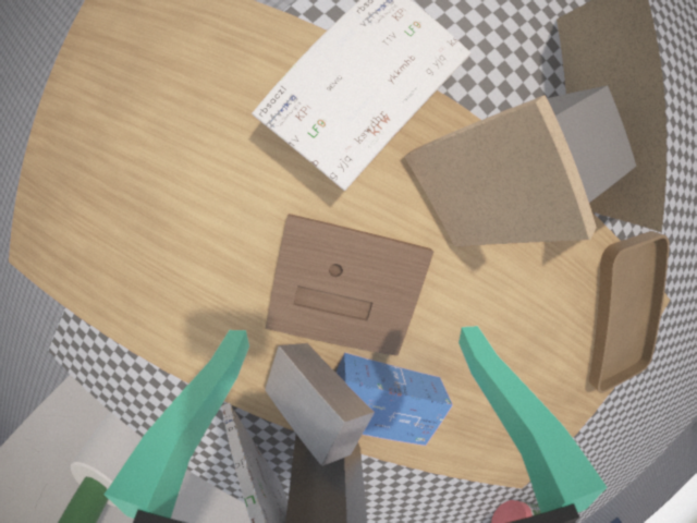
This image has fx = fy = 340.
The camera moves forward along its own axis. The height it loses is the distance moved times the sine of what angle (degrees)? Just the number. 73
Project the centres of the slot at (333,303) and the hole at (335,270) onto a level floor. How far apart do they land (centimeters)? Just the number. 2.4
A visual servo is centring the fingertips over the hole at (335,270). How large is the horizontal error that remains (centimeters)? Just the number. 1.3
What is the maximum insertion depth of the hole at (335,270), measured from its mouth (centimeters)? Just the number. 0.6
